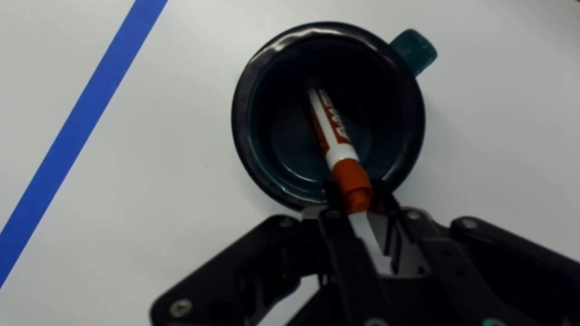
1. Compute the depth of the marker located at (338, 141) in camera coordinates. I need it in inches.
7.4 in
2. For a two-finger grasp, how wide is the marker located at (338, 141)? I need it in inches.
0.7 in
